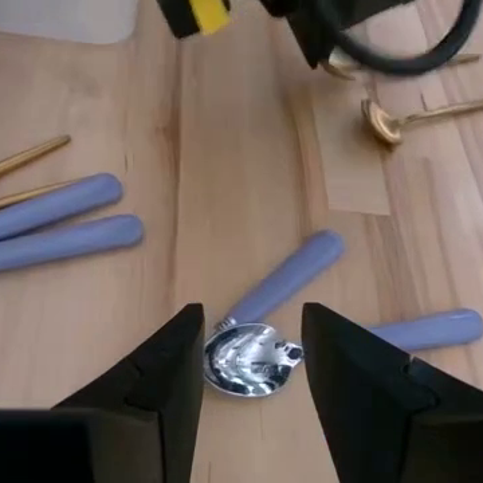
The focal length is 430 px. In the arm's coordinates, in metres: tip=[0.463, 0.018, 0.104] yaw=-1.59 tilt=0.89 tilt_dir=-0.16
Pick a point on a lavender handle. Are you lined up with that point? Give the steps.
Lavender handle: pixel (278, 287)
Where the gripper would land, going straight down: (201, 398)
Offset right in the image ≈ 0.039 m
Offset up in the image ≈ 0.057 m
Image right, in the arm's axes = (cos(yaw), sin(yaw)) = (cos(-1.59), sin(-1.59)) = (-0.019, -1.000)
Image up, in the arm's axes = (-sin(yaw), cos(yaw)) = (1.000, -0.019)
Move = offset right × image right + offset up × image up = 0.039 × (-0.019, -1.000) + 0.057 × (1.000, -0.019) = (0.056, -0.040) m
Goal = tip + move = (0.463, 0.018) + (0.056, -0.040) = (0.519, -0.022) m
Length of the move = √(0.056² + (-0.040)²) = 0.069 m
Lined up (within 0.02 m)? 0.069 ≥ 0.02, so no
